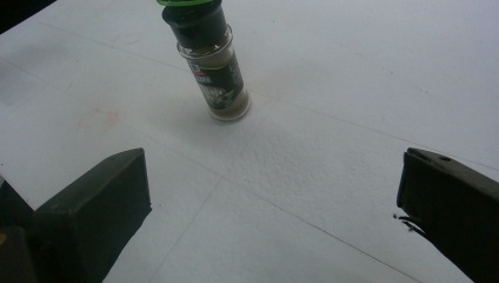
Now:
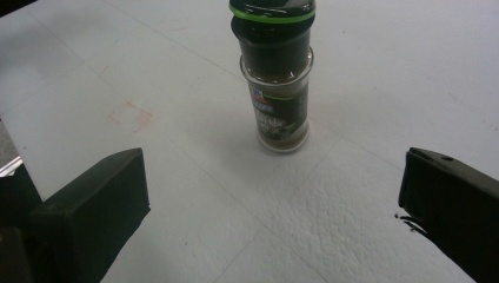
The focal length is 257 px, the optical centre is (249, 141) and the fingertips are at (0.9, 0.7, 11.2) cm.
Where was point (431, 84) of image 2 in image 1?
[343, 49]
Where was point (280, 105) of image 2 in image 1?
[215, 74]
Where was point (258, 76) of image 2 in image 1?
[191, 52]
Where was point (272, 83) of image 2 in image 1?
[203, 55]
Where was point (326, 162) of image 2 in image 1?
[267, 121]
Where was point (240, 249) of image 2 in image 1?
[205, 199]
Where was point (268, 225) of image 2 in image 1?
[226, 176]
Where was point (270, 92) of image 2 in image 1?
[203, 64]
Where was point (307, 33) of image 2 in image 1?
[220, 9]
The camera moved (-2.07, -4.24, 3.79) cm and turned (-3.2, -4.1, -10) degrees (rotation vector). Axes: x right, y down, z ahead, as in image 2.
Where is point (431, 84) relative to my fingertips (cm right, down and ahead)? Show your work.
Same point in image 1: (343, 49)
Lens distortion: small
Without the rotation = (343, 49) rotated by (3.2, 4.1, 10) degrees = (383, 50)
Disparity in x = 383 - 431 = -48 px
Pixels from centre = 383 - 249 = 134 px
Depth = (focal length × move right - pixels from centre × move ahead) / disparity = (257 × (-2.07) - 134 × 3.79) / (-48) = (-531.99 - 507.86) / (-48) = -1039.85 / (-48) = 21.7 cm
Right of the camera ≈ 15.6 cm
Down from the camera ≈ -4.9 cm
Offset = (right, down, depth) - fingertips = (15.6, -4.9, 21.7) - (0.9, 0.7, 11.2) = (14.7, -5.6, 10.5) cm
Is that point where the fingertips would close? no
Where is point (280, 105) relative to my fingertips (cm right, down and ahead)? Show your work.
Same point in image 1: (215, 74)
Lens distortion: small
Without the rotation = (215, 74) rotated by (3.2, 4.1, 10) degrees = (247, 56)
Disparity in y = 56 - 105 = -49 px
Pixels from centre = 56 - 141 = -85 px
Depth = (focal length × move down - pixels from centre × move ahead) / disparity = (257 × (-4.24) - (-85) × 3.79) / (-49) = (-1089.68 - (-322.15)) / (-49) = -767.53 / (-49) = 15.7 cm
Right of the camera = (x - centre x) × depth / focal length = (280 - 249) × 15.7 / 257 = 1.9 cm
Down from the camera = (y - centre y) × depth / focal length = (105 - 141) × 15.7 / 257 = -2.2 cm
Offset = (right, down, depth) - fingertips = (1.9, -2.2, 15.7) - (0.9, 0.7, 11.2) = (1.0, -2.9, 4.5) cm
Is that point where the fingertips would close? no
